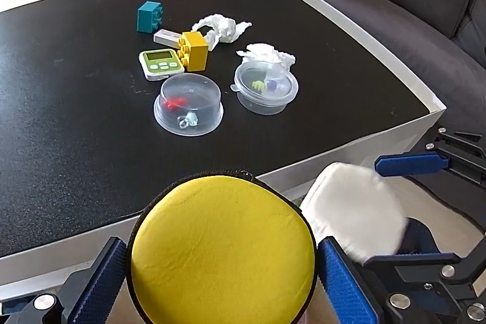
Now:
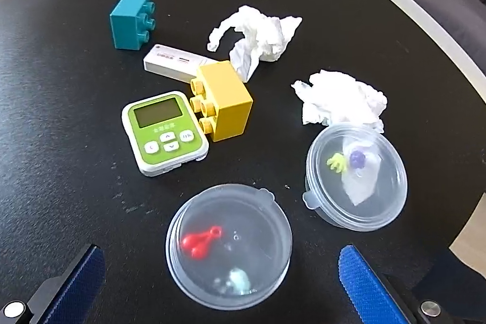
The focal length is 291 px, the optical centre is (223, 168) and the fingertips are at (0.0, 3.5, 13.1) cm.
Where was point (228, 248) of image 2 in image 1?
[186, 106]
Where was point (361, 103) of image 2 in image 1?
[274, 56]
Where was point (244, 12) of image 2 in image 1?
[214, 16]
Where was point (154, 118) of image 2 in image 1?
[157, 57]
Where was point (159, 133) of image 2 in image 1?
[158, 62]
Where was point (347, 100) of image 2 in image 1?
[266, 55]
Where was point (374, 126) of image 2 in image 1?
[280, 64]
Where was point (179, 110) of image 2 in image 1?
[171, 55]
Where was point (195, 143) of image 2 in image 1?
[177, 67]
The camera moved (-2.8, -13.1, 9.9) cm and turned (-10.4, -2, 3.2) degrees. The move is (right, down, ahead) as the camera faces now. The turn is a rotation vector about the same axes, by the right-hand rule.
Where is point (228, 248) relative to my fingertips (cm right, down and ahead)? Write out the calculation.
Match in image 1: (186, 106)
Lens distortion: small
With the camera's turn undone = (186, 106) rotated by (10.4, 2, -3.2) degrees = (189, 50)
Parallax in y = 50 − 248 = -198 px
Pixels from centre = 50 − 168 = -118 px
Depth = (focal length × move down − pixels from centre × move ahead) ÷ parallax = (291 × (-13.1) − (-118) × 9.9) ÷ (-198) = (-3812.1 − (-1168.2)) ÷ (-198) = -2643.9 ÷ (-198) = 13.4 cm
Right of the camera = (x − centre x) × depth ÷ focal length = (228 − 223) × 13.4 ÷ 291 = 0.2 cm
Down from the camera = (y − centre y) × depth ÷ focal length = (248 − 168) × 13.4 ÷ 291 = 3.7 cm
From the fingertips = (right, down, depth) − fingertips = (0.2, 3.7, 13.4) − (0.0, 3.5, 13.1) = (0.2, 0.2, 0.3) cm
Between the fingers? yes
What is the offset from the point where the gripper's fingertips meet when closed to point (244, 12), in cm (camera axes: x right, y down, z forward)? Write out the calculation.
Match in image 1: (214, 16)
Lens distortion: too large to triangulate
Depth ≈ 18.5 cm
Right of the camera ≈ 1.6 cm
Down from the camera ≈ -11.1 cm
From the fingertips = (right, down, depth) − fingertips = (1.6, -11.1, 18.5) − (0.0, 3.5, 13.1) = (1.6, -14.6, 5.4) cm
Between the fingers? no
